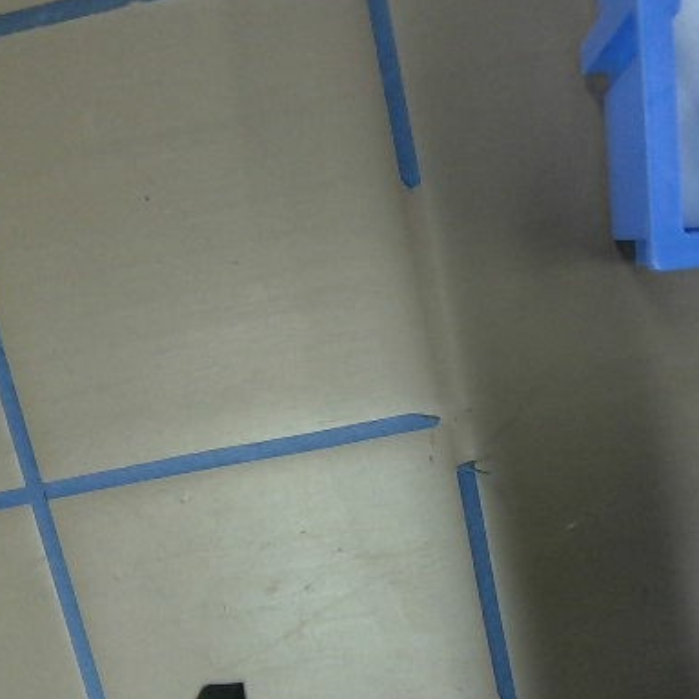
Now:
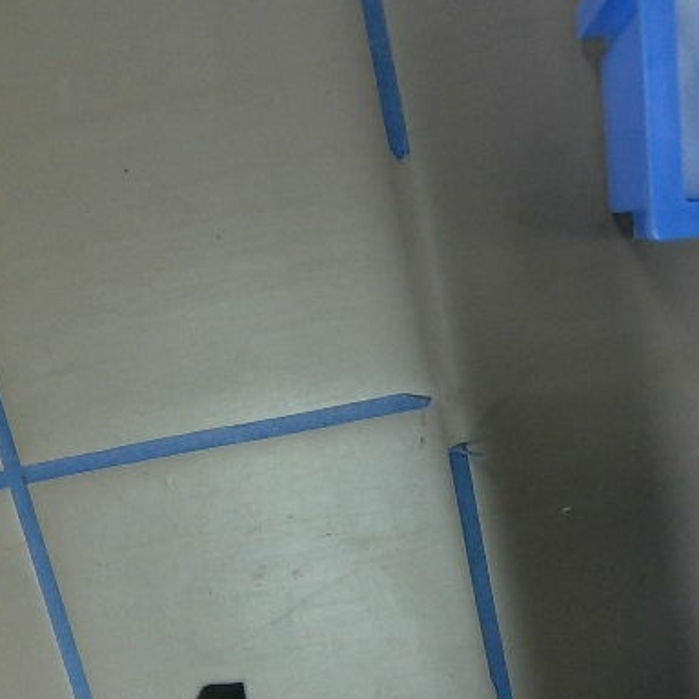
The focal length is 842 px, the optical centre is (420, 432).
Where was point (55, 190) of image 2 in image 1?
[79, 217]
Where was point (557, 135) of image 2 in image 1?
[562, 166]
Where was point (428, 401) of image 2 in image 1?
[437, 421]
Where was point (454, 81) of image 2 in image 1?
[463, 114]
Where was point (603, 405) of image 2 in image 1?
[607, 425]
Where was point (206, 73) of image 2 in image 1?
[226, 107]
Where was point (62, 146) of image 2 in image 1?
[87, 176]
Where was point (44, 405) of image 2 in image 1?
[66, 423]
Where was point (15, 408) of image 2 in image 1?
[37, 427]
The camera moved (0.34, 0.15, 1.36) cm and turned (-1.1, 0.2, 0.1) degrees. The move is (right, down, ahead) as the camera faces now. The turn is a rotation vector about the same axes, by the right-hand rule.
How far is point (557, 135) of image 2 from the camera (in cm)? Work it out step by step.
Same point in image 1: (562, 166)
Lens distortion: small
Without the rotation = (562, 166) rotated by (1.1, -0.2, -0.1) degrees = (559, 148)
Parallax in y = 148 - 135 = 13 px
Pixels from centre = 148 - 432 = -284 px
Depth = (focal length · move down - pixels from centre · move ahead) / parallax = (842 · 0.15 - (-284) · 1.36) / 13 = (126.3 - (-386.24)) / 13 = 512.54 / 13 = 39.4 cm
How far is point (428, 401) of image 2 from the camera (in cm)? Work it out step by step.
Same point in image 1: (437, 421)
Lens distortion: small
Without the rotation = (437, 421) rotated by (1.1, -0.2, -0.1) degrees = (434, 405)
Parallax in x = 434 - 428 = 6 px, too small to triangulate
Depth ≈ 41.5 cm
